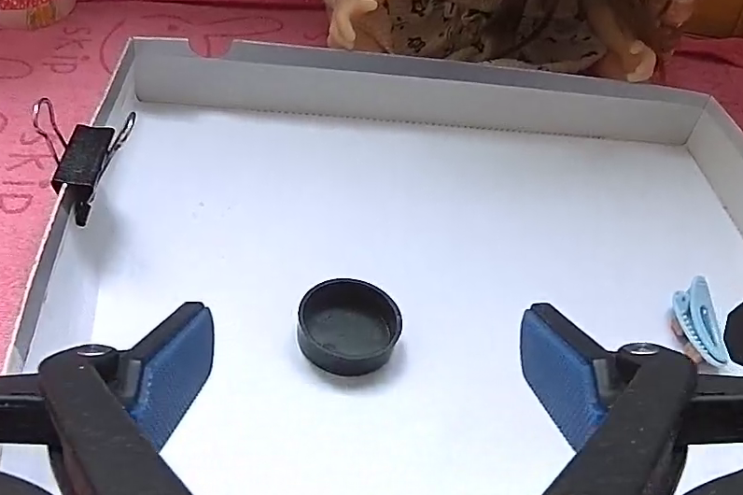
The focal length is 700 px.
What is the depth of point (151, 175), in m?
0.28
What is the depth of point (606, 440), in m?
0.07
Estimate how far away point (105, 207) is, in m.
0.25
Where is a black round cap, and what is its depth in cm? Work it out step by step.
Location: (349, 327)
Edges: (297, 327), (401, 327)
Apparent span = 401 - 297 = 104 px
True span ~ 3.4 cm
Depth = focal length * true span / apparent span = 700 * 3.4 / 104 = 22.9 cm
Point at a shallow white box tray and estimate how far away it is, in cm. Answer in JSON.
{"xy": [424, 101], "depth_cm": 32.9}
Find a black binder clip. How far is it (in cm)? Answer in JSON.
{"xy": [88, 162], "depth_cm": 22.6}
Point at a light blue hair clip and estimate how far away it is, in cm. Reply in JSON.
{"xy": [699, 318], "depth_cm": 24.3}
